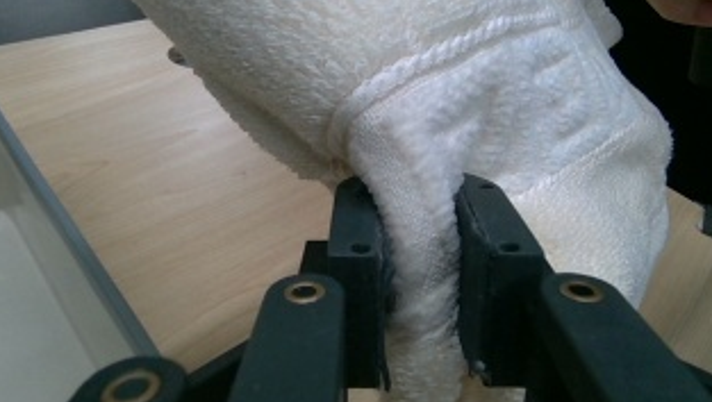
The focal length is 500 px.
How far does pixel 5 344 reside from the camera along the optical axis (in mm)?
246

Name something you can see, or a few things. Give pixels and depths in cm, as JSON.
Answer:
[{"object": "folded cream terry towel", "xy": [428, 51], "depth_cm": 9.4}]

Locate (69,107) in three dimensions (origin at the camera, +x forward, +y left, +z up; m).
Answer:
(0.386, 0.224, 0.073)

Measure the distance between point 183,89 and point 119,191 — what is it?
13.5 centimetres

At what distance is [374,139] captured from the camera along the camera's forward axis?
0.089 meters

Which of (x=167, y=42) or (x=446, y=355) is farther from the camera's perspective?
(x=167, y=42)

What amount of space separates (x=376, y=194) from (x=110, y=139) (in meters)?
0.338

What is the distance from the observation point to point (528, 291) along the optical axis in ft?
0.251

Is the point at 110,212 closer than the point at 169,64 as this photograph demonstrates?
Yes

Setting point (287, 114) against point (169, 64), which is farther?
point (169, 64)

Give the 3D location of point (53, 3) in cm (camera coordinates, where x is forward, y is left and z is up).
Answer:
(160.4, 99.0, 64.9)

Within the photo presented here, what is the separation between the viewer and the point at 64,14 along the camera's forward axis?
156.5 centimetres

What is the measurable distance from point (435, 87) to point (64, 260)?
0.629 ft

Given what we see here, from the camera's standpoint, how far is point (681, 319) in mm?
337

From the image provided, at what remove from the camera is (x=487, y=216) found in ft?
0.280

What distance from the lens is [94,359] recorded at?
24.6 cm

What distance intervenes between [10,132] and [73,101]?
18.2 centimetres

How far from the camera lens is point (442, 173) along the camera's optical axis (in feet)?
0.304
